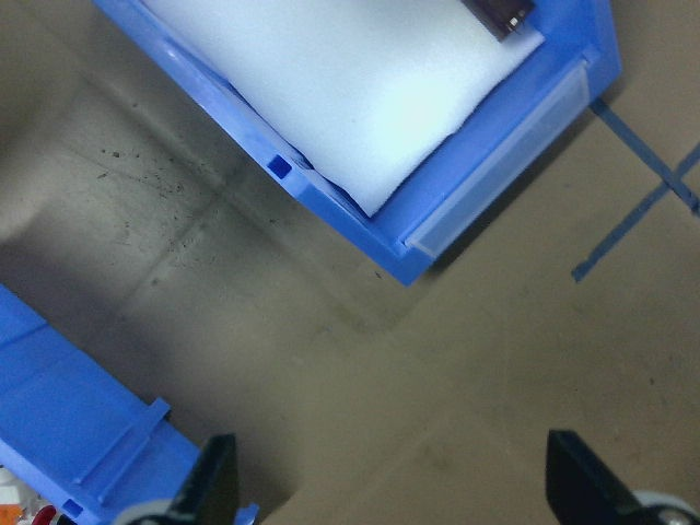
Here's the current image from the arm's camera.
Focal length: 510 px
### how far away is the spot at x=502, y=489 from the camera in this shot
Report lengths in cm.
42.3cm.

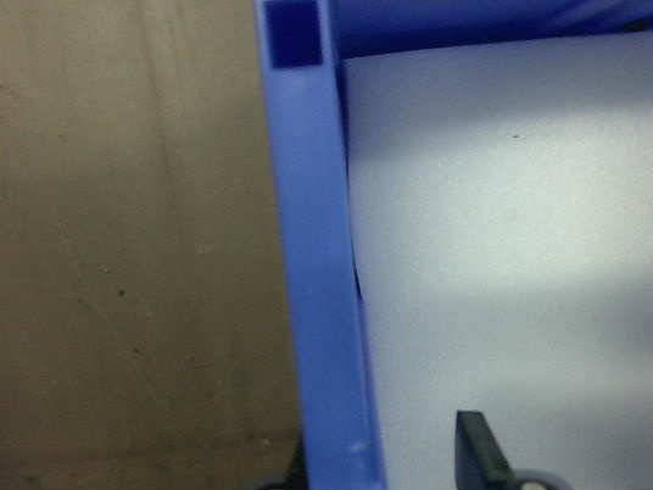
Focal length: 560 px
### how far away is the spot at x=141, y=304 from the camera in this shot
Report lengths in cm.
24.1cm.

